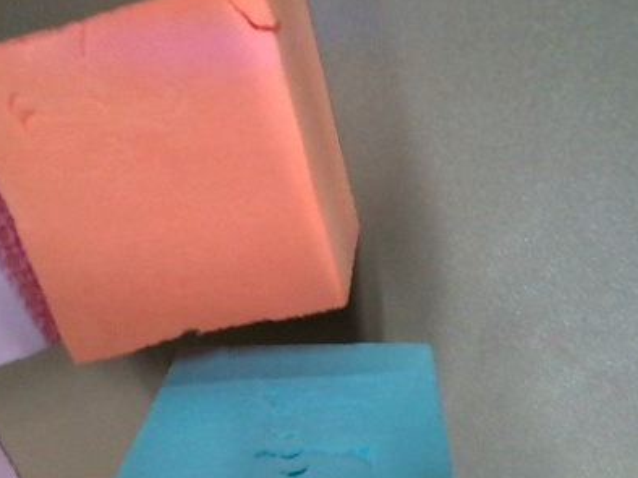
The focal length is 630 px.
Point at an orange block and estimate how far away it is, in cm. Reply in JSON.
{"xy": [157, 138], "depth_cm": 10.9}
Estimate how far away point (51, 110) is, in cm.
10.8
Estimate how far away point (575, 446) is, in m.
0.20
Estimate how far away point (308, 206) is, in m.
0.11
